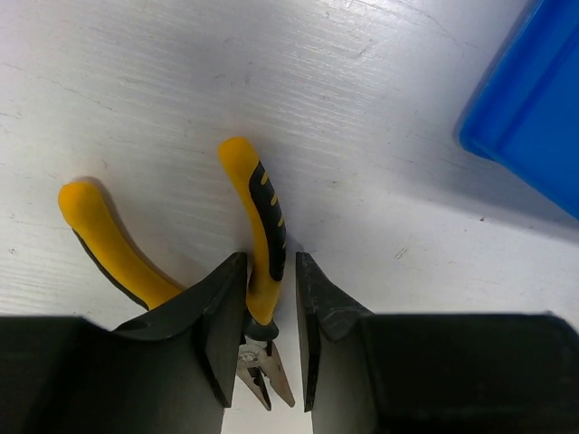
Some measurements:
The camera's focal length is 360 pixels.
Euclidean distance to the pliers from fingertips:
2.2 inches
